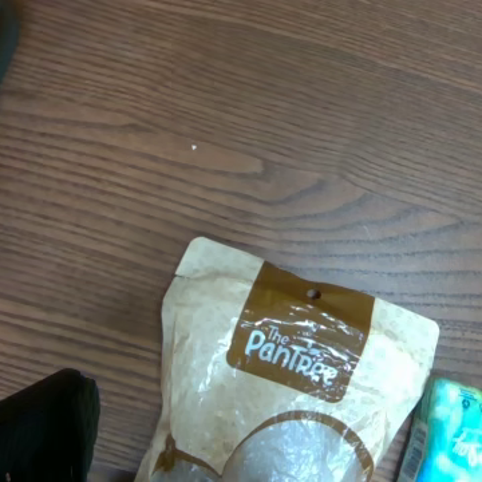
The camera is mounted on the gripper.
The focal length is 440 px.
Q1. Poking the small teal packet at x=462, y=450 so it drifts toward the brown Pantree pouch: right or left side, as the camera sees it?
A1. right

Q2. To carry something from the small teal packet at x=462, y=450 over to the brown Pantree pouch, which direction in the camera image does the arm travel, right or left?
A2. left

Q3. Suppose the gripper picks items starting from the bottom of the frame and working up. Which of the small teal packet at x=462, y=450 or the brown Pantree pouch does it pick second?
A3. the brown Pantree pouch

